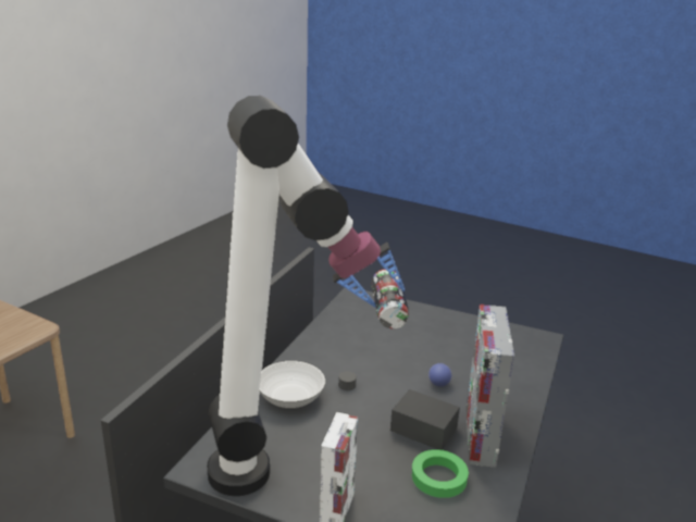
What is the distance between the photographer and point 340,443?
120.4cm

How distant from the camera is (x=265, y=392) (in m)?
1.62

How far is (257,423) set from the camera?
128.4 cm

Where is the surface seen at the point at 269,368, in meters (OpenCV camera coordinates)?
(-0.194, 0.264, 1.661)

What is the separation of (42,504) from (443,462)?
1.45 m

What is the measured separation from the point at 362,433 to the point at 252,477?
0.968 feet

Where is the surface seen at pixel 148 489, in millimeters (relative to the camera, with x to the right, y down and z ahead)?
(-460, 527, 1548)

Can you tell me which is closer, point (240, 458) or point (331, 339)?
point (240, 458)

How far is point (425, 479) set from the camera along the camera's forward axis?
4.489 feet

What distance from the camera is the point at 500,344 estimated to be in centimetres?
136.1

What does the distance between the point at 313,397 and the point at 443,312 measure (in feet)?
2.05

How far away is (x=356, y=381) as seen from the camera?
167.8 cm

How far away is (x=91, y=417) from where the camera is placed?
2.59m

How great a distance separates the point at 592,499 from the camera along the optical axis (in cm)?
230.9

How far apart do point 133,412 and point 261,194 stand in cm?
62.5

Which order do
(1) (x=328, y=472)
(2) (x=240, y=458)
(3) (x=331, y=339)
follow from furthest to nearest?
(3) (x=331, y=339) → (2) (x=240, y=458) → (1) (x=328, y=472)
